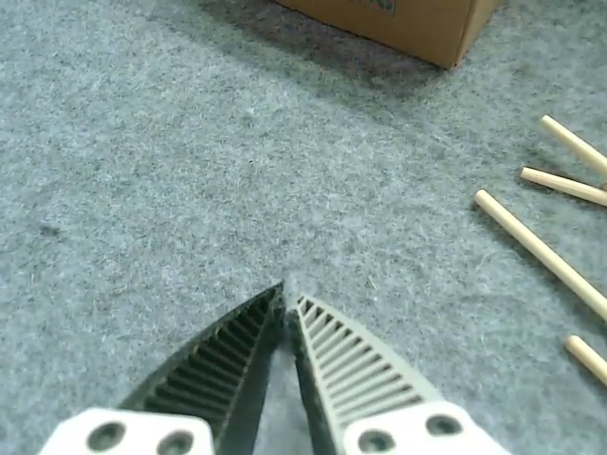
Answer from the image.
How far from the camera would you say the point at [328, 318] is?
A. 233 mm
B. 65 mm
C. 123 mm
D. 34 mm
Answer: C. 123 mm
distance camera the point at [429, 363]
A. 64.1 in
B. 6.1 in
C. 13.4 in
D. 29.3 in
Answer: B. 6.1 in
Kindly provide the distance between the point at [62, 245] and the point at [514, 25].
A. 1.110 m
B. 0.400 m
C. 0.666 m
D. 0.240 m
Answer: D. 0.240 m
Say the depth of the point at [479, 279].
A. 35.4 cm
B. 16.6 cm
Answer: B. 16.6 cm
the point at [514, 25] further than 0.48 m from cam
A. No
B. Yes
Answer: A. No
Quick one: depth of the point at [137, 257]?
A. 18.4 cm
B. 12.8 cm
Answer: A. 18.4 cm
